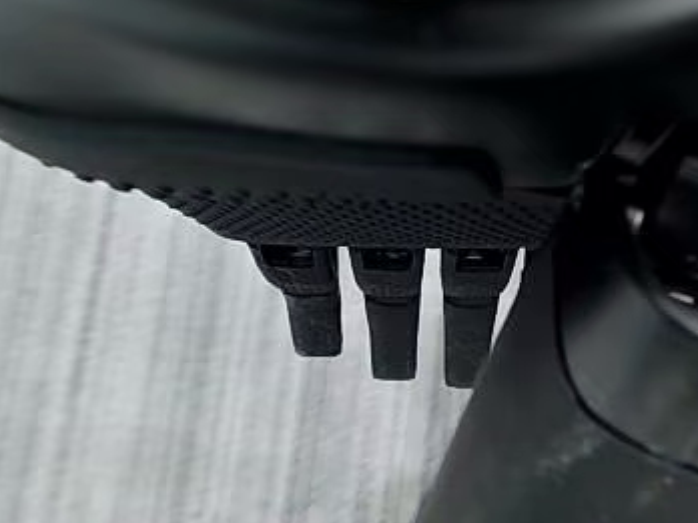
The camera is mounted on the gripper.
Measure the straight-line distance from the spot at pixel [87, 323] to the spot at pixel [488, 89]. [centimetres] They're about 65.4 centimetres apart.
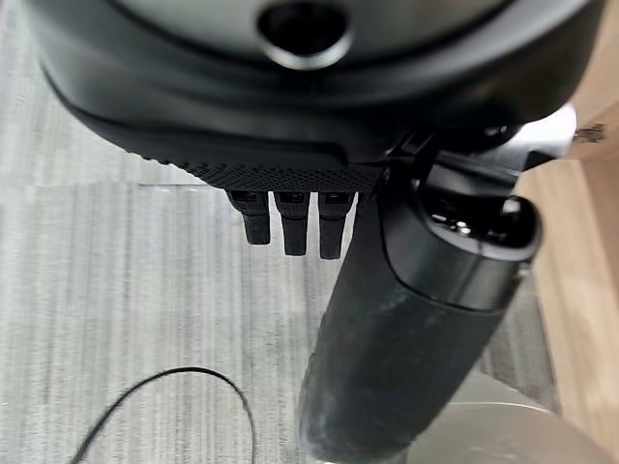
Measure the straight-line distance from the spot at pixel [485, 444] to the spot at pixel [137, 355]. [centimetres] They're about 61.1 centimetres apart.
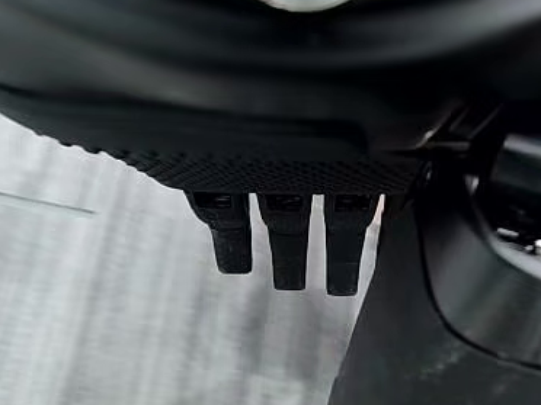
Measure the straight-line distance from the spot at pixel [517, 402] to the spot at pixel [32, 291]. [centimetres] They're about 64.1 centimetres apart.
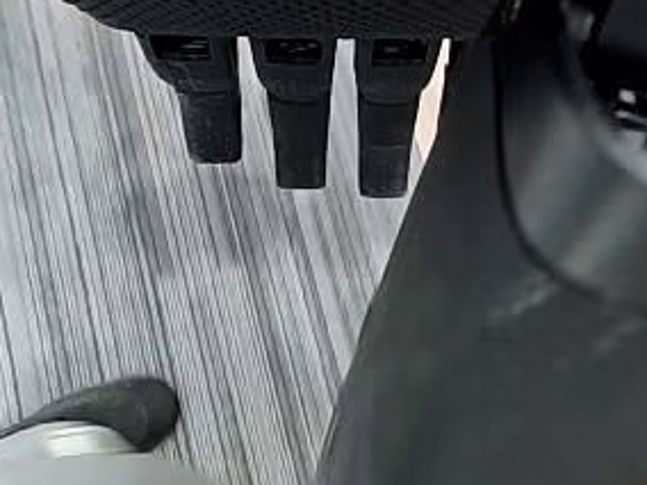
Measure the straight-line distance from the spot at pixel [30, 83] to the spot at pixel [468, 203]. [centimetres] They're about 59.4 centimetres apart.
